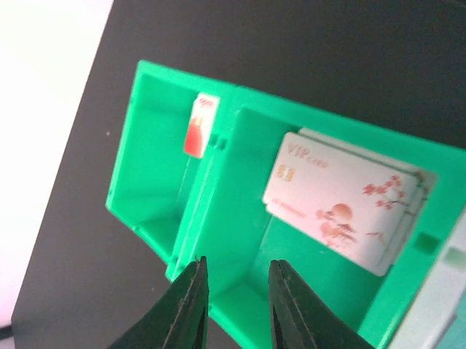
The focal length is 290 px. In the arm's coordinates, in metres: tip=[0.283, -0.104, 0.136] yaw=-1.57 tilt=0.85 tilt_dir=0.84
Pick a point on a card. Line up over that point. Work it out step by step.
Card: at (346, 200)
Spot straight below the gripper: (345, 239)
Error right in the picture ≈ 0.002 m
Error up in the picture ≈ 0.024 m
Picture right, in the arm's axes = (cos(yaw), sin(yaw)) = (cos(-1.57), sin(-1.57)) = (0.001, -1.000)
Picture up, in the arm's axes = (-sin(yaw), cos(yaw)) = (1.000, 0.001)
Move = error right × picture right + error up × picture up = 0.002 × (0.001, -1.000) + 0.024 × (1.000, 0.001) = (0.024, -0.002) m
New position = tip + move = (0.283, -0.104) + (0.024, -0.002) = (0.307, -0.106) m
Length of the move = √(0.024² + (-0.002)²) = 0.024 m
Lined up before the move (within 0.02 m)? 0.024 ≥ 0.02, so no
